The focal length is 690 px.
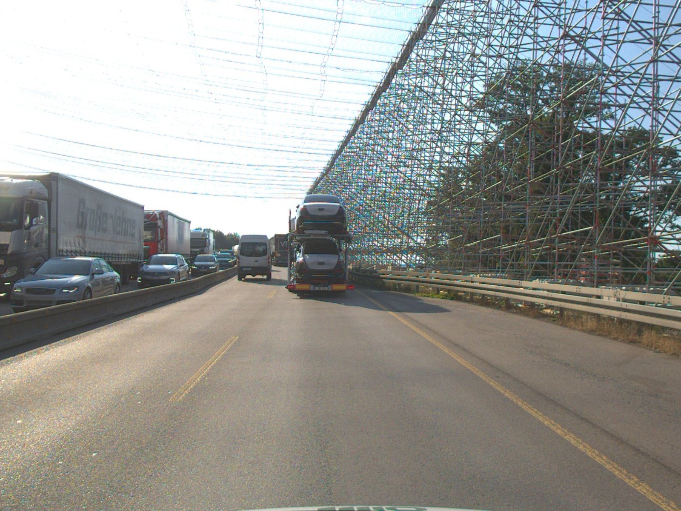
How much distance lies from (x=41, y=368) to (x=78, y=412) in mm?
2872

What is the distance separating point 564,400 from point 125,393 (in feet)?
15.6

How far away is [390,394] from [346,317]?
9.69 meters

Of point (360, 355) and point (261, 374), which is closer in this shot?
point (261, 374)

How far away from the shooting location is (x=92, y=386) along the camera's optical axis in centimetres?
793

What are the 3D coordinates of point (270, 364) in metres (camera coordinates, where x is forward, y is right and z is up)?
(9.70, -0.98, -1.46)

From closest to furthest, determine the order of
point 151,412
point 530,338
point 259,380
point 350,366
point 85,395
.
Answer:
1. point 151,412
2. point 85,395
3. point 259,380
4. point 350,366
5. point 530,338

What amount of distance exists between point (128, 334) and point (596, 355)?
838 centimetres

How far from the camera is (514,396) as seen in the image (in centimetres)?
765

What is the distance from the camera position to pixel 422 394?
25.1 ft

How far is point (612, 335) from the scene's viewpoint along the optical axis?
13.5 meters

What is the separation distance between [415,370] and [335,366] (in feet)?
3.73

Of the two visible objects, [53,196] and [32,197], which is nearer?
[32,197]

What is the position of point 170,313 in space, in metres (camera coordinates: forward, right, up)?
(18.01, -4.48, -1.45)

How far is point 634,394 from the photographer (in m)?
7.80

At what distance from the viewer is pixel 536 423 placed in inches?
255

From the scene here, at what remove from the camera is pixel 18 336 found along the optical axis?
37.1 feet

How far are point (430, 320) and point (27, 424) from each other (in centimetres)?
1172

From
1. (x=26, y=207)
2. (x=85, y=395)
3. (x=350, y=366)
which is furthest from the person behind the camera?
(x=26, y=207)

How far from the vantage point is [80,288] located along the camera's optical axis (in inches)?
676

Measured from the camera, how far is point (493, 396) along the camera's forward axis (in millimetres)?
7661

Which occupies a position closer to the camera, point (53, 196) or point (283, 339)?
point (283, 339)

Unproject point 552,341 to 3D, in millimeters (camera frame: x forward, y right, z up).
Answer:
(12669, 3893, -1505)
